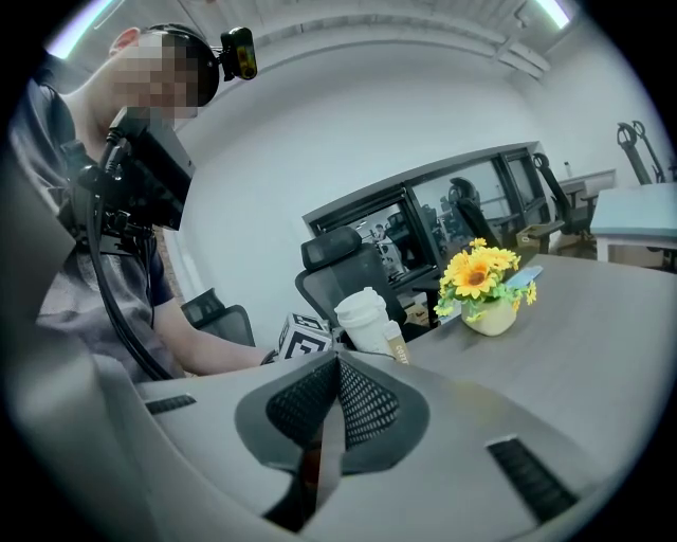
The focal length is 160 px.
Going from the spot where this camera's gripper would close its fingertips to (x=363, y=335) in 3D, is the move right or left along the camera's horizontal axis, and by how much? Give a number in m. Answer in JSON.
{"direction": "right", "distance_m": 0.046}

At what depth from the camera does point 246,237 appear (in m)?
1.074

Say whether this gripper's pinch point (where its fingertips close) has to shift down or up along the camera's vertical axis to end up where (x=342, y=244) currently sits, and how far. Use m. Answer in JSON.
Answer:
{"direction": "up", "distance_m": 0.189}

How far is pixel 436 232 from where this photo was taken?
1339 millimetres

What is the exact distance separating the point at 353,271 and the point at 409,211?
89.5 centimetres

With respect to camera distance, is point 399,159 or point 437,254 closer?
point 399,159

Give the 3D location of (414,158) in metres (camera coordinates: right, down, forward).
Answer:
(0.569, -0.848, 1.002)

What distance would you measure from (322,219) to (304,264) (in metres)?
0.618

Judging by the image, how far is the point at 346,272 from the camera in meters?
0.850

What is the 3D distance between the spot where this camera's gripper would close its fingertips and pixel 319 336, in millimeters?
114

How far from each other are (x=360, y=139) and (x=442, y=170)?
2.870 ft

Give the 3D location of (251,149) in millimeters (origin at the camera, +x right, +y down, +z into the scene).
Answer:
(-701, -953, 994)

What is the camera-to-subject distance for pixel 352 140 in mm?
990

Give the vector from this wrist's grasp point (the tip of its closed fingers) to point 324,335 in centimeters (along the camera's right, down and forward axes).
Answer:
(-1.5, 4.0, 11.0)

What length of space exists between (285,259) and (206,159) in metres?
1.213

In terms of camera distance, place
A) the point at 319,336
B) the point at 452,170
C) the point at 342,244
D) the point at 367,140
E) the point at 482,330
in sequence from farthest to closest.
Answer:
the point at 452,170 > the point at 367,140 > the point at 342,244 > the point at 482,330 > the point at 319,336

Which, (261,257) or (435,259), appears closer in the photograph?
(261,257)

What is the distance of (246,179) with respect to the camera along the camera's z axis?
102.4cm

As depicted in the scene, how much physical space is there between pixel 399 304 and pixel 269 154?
1.405 meters

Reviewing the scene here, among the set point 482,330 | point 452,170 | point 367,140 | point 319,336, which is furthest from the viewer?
point 452,170

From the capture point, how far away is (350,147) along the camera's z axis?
0.998 meters

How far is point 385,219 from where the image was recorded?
137.0 centimetres

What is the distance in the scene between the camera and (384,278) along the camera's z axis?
2.907ft

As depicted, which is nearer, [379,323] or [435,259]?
[379,323]

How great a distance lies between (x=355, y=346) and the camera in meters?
0.267

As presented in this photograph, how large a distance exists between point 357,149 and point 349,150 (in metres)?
0.055

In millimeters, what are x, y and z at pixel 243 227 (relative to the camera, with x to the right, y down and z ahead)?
(-713, -317, 1065)
